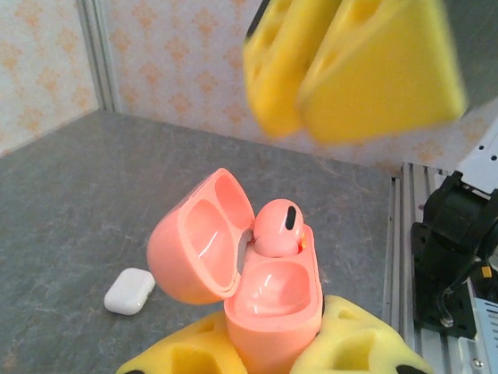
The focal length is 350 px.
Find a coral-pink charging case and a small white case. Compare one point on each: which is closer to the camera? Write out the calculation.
Coral-pink charging case: at (273, 315), depth ≈ 7.7 cm
Small white case: at (129, 291), depth ≈ 40.3 cm
Compare the depths: 7.7 < 40.3
Answer: coral-pink charging case
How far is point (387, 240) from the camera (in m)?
0.539
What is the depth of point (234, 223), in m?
0.107
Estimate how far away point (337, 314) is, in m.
0.081
